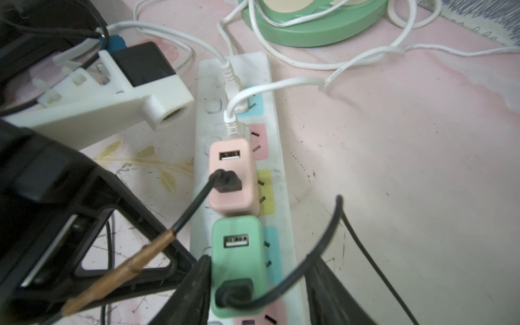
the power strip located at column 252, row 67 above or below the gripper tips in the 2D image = above
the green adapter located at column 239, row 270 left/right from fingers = left by 0.01 metres
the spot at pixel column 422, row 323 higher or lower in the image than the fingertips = lower
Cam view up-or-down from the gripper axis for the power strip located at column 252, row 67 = up
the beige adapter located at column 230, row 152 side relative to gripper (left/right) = left
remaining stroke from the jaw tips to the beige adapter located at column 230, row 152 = 0.03 metres
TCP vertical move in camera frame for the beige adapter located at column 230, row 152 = up
